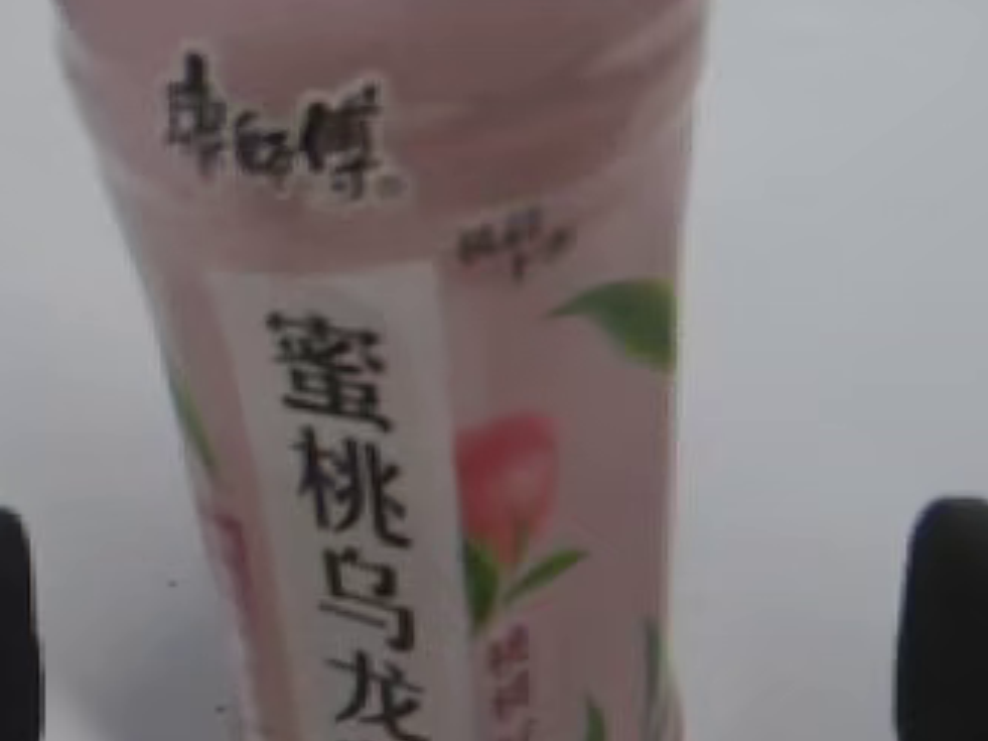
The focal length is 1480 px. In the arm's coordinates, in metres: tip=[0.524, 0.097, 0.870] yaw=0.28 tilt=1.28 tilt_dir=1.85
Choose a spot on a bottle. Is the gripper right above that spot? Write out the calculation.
Bottle: pixel (394, 201)
Where the gripper would land: below the picture
Error right in the picture ≈ -0.006 m
Error up in the picture ≈ 0.019 m
Picture right, in the arm's axes = (cos(yaw), sin(yaw)) = (cos(0.28), sin(0.28)) = (0.961, 0.276)
Picture up, in the arm's axes = (-sin(yaw), cos(yaw)) = (-0.276, 0.961)
Move = error right · picture right + error up · picture up = -0.006 · (0.961, 0.276) + 0.019 · (-0.276, 0.961) = (-0.011, 0.017) m
New position = tip + move = (0.524, 0.097) + (-0.011, 0.017) = (0.513, 0.114) m
Distance to move = √((-0.011)² + 0.017²) = 0.02025 m
Lined up (within 0.02 m)? 0.02025 ≥ 0.02, so no
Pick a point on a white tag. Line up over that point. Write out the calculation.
White tag: pixel (333, 352)
Where the gripper would land: below the picture
Error right in the picture ≈ -0.012 m
Error up in the picture ≈ 0.021 m
Picture right, in the arm's axes = (cos(yaw), sin(yaw)) = (cos(0.28), sin(0.28)) = (0.961, 0.276)
Picture up, in the arm's axes = (-sin(yaw), cos(yaw)) = (-0.276, 0.961)
Move = error right · picture right + error up · picture up = -0.012 · (0.961, 0.276) + 0.021 · (-0.276, 0.961) = (-0.017, 0.017) m
New position = tip + move = (0.524, 0.097) + (-0.017, 0.017) = (0.507, 0.114) m
Distance to move = √((-0.017)² + 0.017²) = 0.024 m
Lined up to begin with (within 0.02 m)? 0.024 ≥ 0.02, so no
